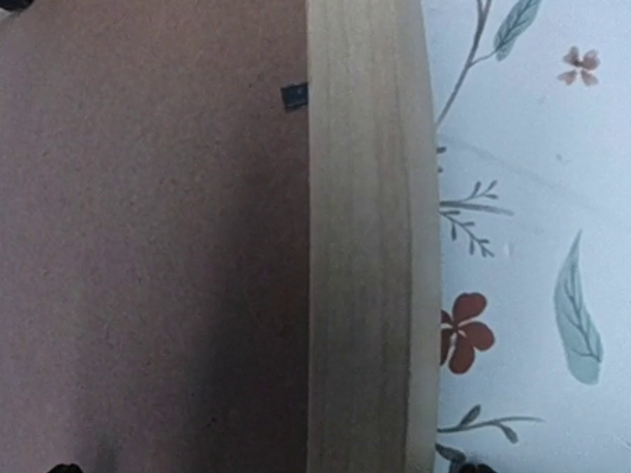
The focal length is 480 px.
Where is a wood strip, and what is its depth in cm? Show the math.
Pixel: (374, 165)
Edges: (312, 262), (439, 262)
Apparent size = 439 - 312 = 127 px
Actual size ≈ 2.7 cm
Depth = focal length · actual size / apparent size = 480 · 2.7 / 127 = 10.2 cm
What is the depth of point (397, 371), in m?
0.09
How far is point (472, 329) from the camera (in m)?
0.10
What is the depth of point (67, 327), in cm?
15.0
